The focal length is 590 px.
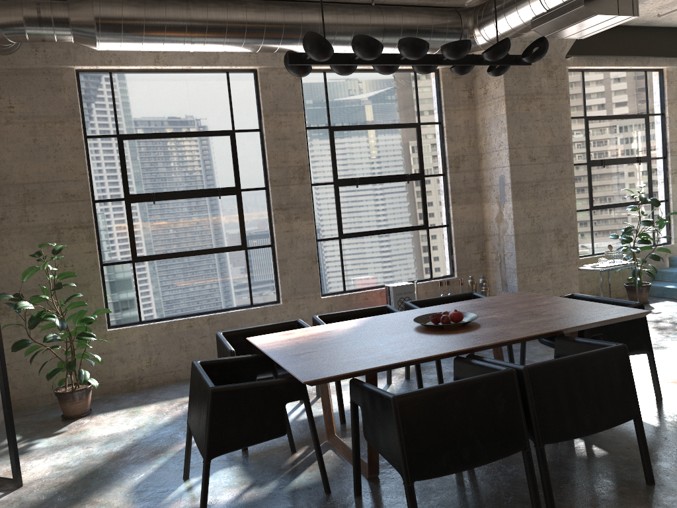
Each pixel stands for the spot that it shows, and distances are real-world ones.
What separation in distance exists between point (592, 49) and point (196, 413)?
686 centimetres

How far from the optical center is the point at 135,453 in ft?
13.8

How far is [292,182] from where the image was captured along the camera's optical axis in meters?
6.39

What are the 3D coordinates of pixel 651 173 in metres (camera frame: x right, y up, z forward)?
(4.50, 1.15, 8.42)

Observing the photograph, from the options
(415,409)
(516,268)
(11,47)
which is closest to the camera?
(415,409)

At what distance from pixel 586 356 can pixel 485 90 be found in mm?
4667

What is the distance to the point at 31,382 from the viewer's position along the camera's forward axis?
553 centimetres

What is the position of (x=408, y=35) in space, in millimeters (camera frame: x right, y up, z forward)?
(719, 2252, 6042)

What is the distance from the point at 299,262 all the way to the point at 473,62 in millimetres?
3130

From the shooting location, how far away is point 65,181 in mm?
5563

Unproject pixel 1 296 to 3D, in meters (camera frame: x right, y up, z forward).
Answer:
(-2.74, -0.34, 4.78)

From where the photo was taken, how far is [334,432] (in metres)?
4.05

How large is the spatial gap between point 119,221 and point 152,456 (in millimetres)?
2598

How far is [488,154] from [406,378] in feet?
10.3

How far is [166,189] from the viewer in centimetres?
598

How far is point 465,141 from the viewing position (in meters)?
7.18

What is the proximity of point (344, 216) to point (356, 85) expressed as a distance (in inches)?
59.1

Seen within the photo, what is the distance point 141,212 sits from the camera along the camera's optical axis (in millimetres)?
5895

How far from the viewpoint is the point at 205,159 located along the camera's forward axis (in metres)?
6.11

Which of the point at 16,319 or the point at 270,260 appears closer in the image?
the point at 16,319

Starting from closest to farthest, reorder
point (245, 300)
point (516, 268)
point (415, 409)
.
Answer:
point (415, 409) < point (245, 300) < point (516, 268)

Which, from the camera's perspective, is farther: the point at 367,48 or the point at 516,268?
the point at 516,268

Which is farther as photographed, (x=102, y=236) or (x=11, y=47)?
(x=102, y=236)
